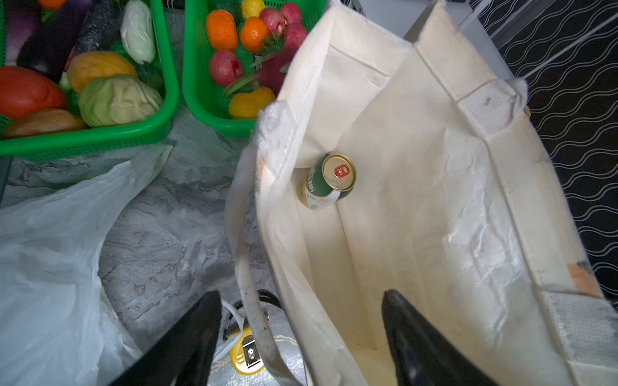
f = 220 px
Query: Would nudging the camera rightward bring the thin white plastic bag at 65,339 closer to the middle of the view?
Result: no
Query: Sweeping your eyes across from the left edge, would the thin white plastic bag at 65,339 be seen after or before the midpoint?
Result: before
